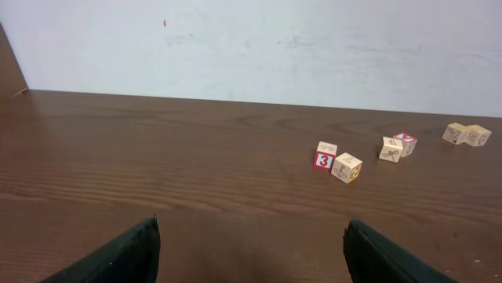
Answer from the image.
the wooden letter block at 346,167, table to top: 3.2cm
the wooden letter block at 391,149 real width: 3.3cm
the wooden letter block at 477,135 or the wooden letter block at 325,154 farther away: The wooden letter block at 477,135
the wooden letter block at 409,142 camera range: 43.1cm
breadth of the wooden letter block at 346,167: 3.9cm
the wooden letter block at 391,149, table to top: 3.3cm
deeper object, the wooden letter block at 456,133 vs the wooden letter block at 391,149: The wooden letter block at 456,133
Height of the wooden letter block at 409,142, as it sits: 3.2cm
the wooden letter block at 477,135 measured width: 3.8cm
